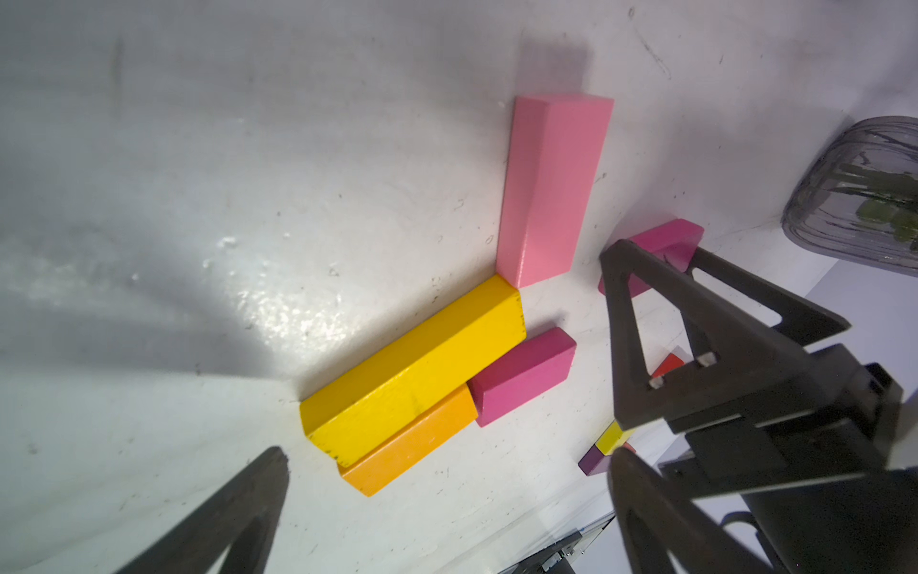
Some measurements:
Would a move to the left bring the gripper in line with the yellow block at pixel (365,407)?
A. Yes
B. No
A. Yes
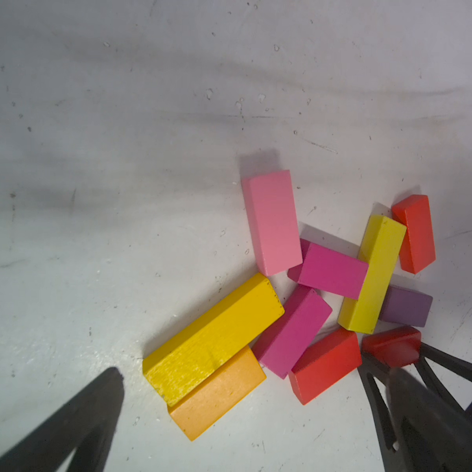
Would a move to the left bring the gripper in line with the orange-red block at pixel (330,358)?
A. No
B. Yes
A. No
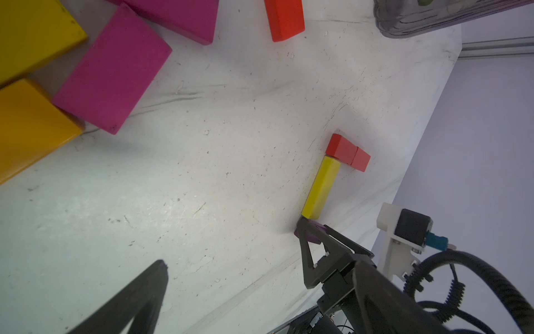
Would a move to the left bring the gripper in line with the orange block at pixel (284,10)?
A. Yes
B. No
B. No
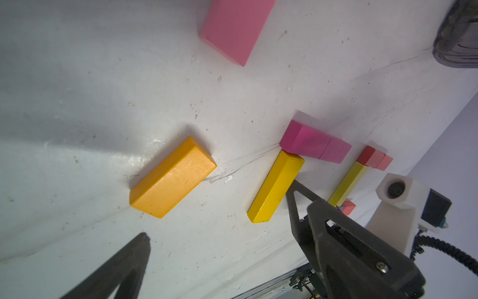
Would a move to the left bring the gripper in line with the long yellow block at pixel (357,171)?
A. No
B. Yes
A. No
